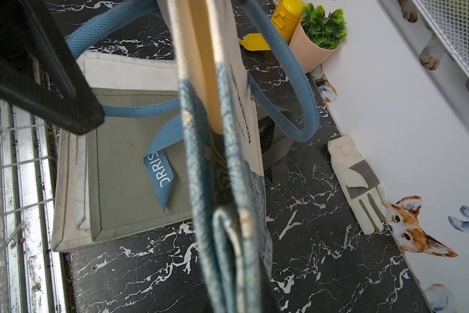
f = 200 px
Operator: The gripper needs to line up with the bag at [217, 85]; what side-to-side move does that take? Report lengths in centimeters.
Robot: Left: 0.9 cm
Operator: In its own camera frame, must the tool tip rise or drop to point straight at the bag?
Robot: Up
